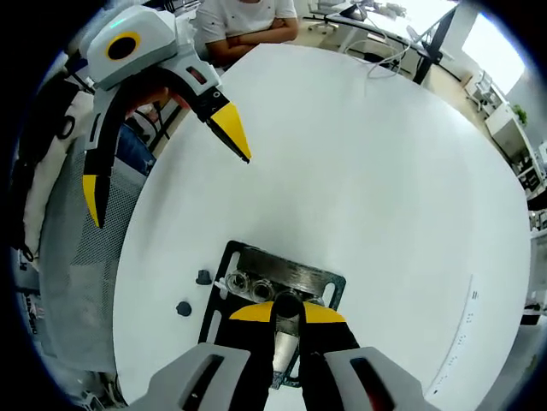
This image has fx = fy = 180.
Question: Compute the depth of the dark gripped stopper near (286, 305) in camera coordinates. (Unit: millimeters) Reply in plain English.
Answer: It's about 116 millimetres away.

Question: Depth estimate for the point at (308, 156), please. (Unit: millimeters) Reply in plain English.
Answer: Roughly 226 millimetres.

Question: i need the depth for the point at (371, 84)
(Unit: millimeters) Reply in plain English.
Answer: That's 275 millimetres.

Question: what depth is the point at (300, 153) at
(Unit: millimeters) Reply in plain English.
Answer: Close to 228 millimetres.

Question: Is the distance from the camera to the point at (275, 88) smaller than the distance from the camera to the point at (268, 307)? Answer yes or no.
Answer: no

